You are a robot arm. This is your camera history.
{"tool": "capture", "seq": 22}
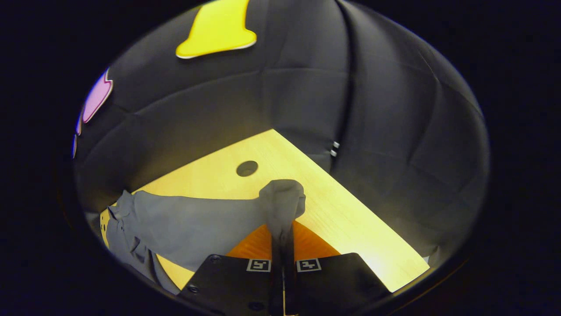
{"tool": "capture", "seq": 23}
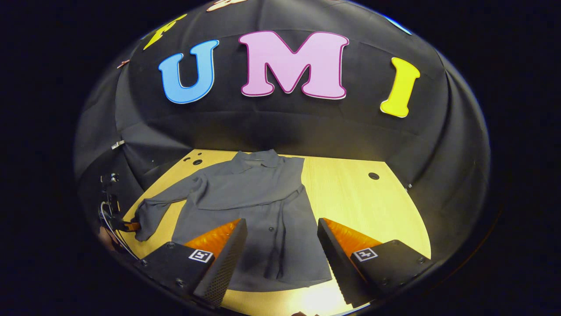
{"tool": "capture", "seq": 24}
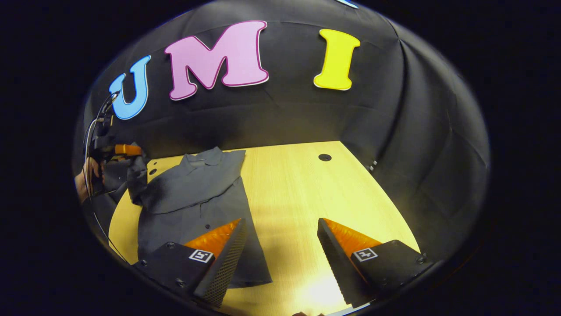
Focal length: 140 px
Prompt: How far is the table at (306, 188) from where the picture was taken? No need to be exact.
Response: 424 millimetres

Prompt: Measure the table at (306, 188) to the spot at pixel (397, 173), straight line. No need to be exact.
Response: 562 millimetres

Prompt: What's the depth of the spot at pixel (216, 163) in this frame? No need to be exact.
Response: 539 millimetres

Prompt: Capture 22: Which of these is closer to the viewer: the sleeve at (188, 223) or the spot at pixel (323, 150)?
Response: the sleeve at (188, 223)

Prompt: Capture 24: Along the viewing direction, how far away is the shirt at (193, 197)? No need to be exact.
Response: 373 millimetres

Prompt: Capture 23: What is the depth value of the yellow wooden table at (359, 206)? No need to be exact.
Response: 397 millimetres

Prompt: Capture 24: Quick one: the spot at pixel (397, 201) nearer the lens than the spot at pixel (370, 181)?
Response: no

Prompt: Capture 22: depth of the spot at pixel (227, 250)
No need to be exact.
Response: 157 millimetres

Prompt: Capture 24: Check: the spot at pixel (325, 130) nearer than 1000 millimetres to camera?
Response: yes

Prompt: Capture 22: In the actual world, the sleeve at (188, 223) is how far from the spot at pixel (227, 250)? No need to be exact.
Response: 99 millimetres

